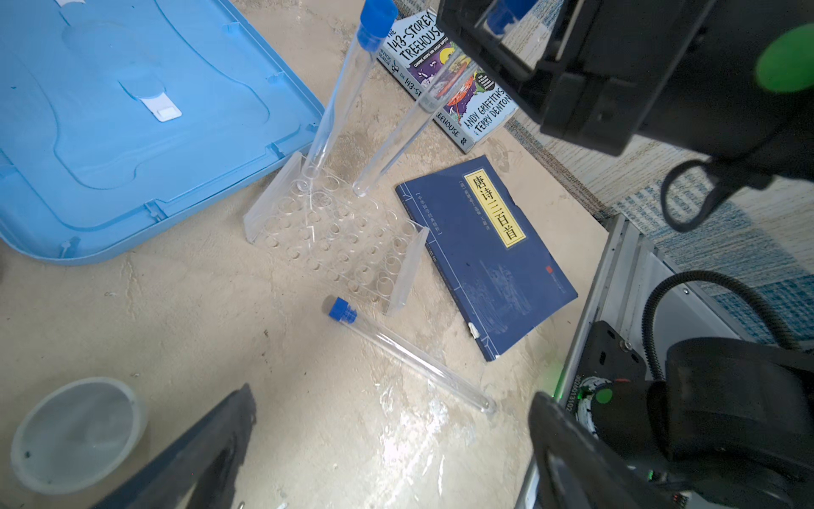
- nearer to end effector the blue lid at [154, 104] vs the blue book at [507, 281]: The blue book
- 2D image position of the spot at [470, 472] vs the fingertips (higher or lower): Lower
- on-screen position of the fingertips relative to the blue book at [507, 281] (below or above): Below
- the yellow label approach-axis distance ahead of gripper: 10.0 inches
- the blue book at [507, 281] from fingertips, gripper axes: 4.9 inches right, 3.0 inches down, 7.3 inches forward
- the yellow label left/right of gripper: Right
